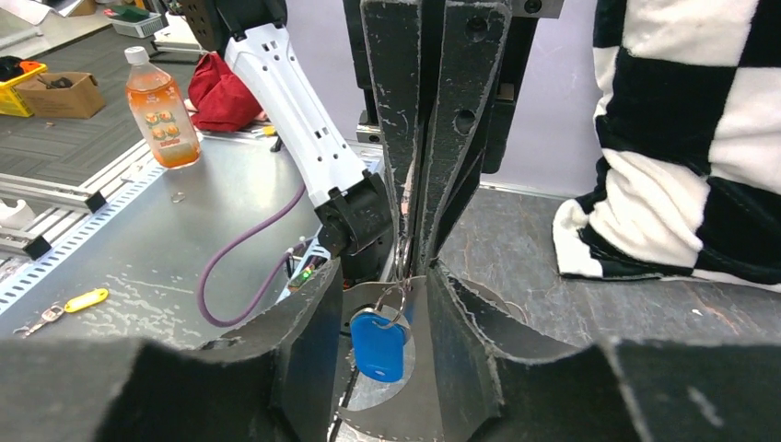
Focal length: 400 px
object length the orange bottle - 20 cm
true width of the orange bottle - 8 cm
sensor-to-blue-headed key distance - 16 cm
